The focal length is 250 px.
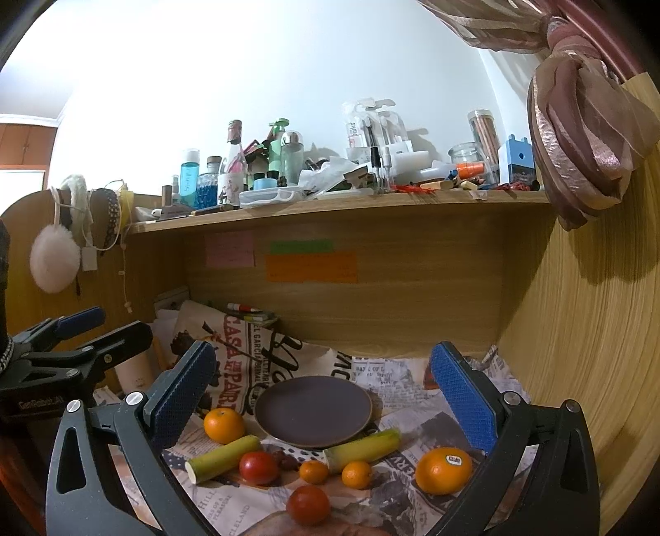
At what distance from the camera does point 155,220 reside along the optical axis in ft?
1.288

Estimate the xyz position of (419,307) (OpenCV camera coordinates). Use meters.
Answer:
(0.198, 0.070, 0.497)

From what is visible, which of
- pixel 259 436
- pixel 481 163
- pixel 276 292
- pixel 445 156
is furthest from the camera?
pixel 276 292

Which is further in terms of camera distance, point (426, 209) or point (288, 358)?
point (288, 358)

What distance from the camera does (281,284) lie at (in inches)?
22.46

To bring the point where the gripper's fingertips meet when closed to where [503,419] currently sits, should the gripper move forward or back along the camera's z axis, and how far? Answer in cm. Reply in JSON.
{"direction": "back", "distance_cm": 7.6}

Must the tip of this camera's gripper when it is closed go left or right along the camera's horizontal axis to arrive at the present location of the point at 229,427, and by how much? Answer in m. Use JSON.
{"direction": "left", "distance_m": 0.135}

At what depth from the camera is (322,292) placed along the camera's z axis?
0.548 m

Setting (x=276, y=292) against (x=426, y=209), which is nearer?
(x=426, y=209)

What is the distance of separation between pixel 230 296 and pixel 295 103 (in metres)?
0.507

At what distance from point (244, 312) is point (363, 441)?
0.403 meters

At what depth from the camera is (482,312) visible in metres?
0.457

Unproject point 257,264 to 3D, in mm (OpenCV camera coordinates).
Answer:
(-152, -20, 579)

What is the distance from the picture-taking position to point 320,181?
346 millimetres

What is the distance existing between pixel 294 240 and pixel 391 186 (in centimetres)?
29.5

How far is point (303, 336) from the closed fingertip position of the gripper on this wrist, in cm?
46.1

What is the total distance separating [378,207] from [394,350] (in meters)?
0.350

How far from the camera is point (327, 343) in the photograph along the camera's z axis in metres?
0.561

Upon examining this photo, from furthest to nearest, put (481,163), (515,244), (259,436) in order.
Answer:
(515,244)
(259,436)
(481,163)

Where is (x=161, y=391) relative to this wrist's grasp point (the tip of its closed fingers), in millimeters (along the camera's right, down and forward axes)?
(-55, 3, -63)

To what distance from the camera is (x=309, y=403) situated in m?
0.413

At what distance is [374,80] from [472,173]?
0.371 meters

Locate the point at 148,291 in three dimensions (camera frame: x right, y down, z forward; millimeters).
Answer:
(-413, 43, 500)

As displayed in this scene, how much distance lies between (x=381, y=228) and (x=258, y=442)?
43.3cm

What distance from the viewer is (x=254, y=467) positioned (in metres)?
0.225

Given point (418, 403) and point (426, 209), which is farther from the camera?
point (418, 403)

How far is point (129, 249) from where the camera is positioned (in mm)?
441
